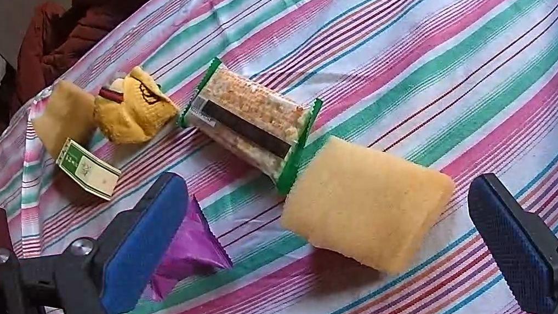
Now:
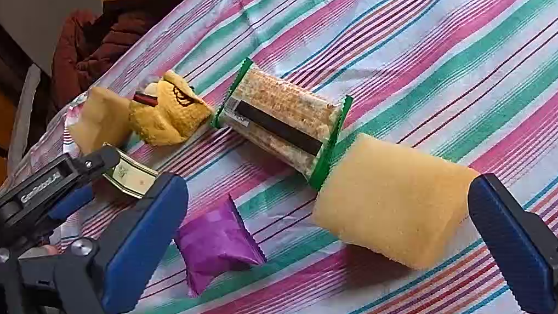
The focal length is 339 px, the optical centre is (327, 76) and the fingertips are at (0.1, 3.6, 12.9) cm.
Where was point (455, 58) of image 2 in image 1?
[426, 66]
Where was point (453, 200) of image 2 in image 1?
[426, 205]
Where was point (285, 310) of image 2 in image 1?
out of view
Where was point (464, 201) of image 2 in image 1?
[437, 205]
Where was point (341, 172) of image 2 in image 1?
[311, 175]
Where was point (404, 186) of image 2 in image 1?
[377, 189]
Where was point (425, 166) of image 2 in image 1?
[398, 170]
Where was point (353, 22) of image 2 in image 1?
[324, 26]
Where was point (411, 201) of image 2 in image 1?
[384, 205]
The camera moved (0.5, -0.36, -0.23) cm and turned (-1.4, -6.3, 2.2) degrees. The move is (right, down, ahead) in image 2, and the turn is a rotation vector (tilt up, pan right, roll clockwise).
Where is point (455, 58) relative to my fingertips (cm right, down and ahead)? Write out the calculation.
Match in image 1: (426, 66)
Lens distortion: too large to triangulate
Depth ≈ 21.0 cm
Right of the camera ≈ 8.3 cm
Down from the camera ≈ -1.2 cm
Offset = (right, down, depth) - fingertips = (8.3, -1.2, 21.0) - (0.1, 3.6, 12.9) = (8.2, -4.8, 8.1) cm
Between the fingers? no
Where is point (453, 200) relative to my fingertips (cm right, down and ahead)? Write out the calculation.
Match in image 1: (426, 205)
Lens distortion: too large to triangulate
Depth ≈ 13.9 cm
Right of the camera ≈ 5.7 cm
Down from the camera ≈ 5.7 cm
Offset = (right, down, depth) - fingertips = (5.7, 5.7, 13.9) - (0.1, 3.6, 12.9) = (5.6, 2.1, 1.0) cm
Between the fingers? no
